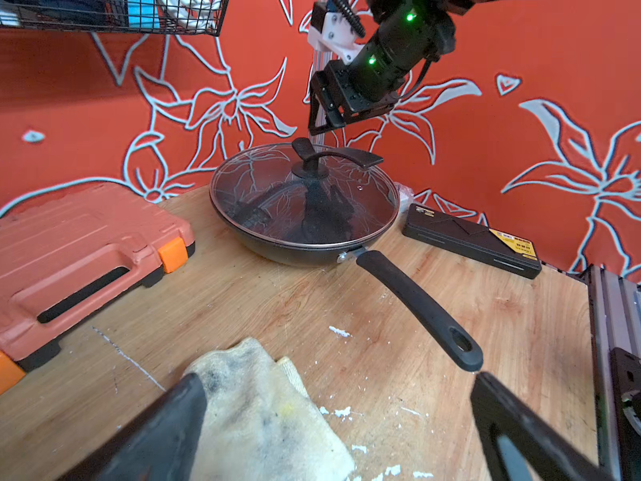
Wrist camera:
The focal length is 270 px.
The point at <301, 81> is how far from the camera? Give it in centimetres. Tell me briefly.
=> Close to 71.5cm.
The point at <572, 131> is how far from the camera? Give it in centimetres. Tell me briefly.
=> Close to 45.9cm.
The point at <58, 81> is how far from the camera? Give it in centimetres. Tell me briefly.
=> Close to 38.4cm.
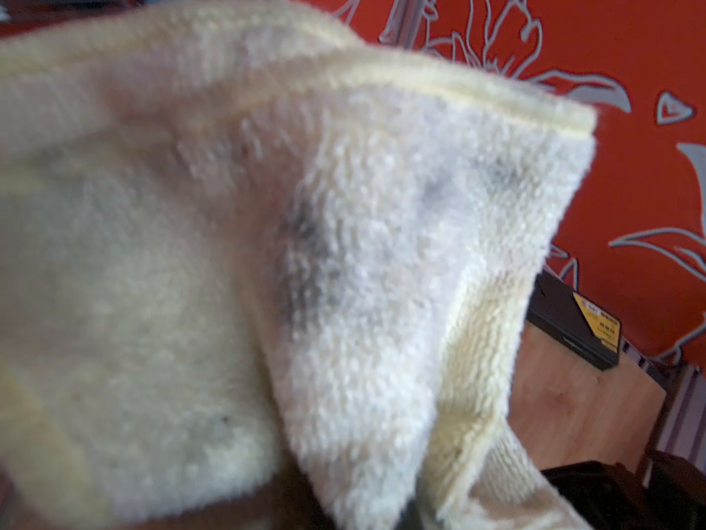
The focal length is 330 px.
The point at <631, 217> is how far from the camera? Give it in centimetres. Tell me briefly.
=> Close to 51.2cm.
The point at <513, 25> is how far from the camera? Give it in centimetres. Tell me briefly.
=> Close to 51.3cm.
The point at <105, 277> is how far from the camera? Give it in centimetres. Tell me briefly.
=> Close to 6.8cm.
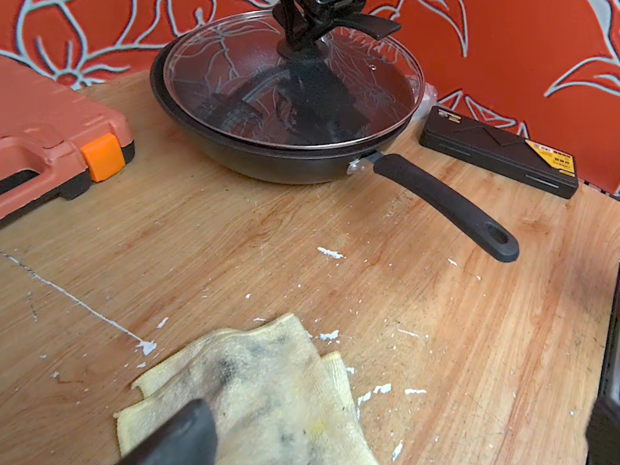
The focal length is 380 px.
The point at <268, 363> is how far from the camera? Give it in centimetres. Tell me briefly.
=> Close to 31.1cm.
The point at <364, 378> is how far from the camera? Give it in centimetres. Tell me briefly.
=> Close to 33.2cm.
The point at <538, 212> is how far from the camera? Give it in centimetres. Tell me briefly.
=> Close to 47.5cm.
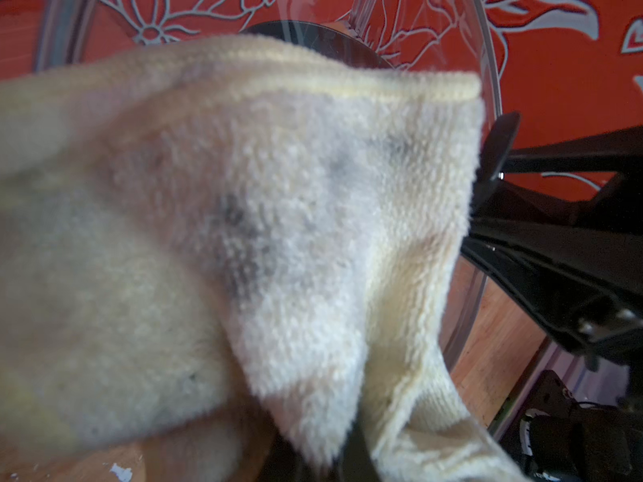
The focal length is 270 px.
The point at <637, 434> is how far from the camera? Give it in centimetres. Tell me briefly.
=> Close to 29.0cm.
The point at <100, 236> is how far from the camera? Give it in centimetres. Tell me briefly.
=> Close to 6.0cm.
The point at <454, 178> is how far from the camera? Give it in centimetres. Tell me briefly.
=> Close to 6.6cm.
